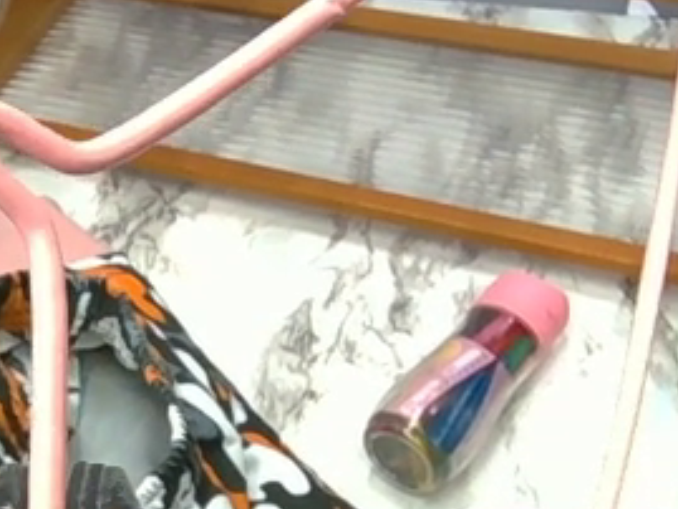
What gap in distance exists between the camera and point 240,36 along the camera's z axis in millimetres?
780

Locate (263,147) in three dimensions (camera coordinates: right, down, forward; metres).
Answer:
(-0.050, -0.067, 0.702)

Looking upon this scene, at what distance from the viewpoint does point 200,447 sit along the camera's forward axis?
0.386 metres

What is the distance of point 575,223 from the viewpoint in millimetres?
651

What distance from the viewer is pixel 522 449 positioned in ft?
1.791

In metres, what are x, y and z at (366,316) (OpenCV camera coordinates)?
(0.012, 0.034, 0.608)

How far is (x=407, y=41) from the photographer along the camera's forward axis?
768 millimetres

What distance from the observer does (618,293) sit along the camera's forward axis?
616 millimetres

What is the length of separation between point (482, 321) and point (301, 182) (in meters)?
0.151

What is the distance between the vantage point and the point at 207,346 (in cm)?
59.4

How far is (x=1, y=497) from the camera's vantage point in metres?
0.121

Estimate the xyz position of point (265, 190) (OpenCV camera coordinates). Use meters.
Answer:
(-0.046, -0.037, 0.654)

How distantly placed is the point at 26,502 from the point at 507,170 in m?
0.587

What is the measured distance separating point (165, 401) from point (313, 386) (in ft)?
0.617

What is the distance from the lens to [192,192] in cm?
67.6

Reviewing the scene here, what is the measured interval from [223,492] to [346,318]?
0.243 meters
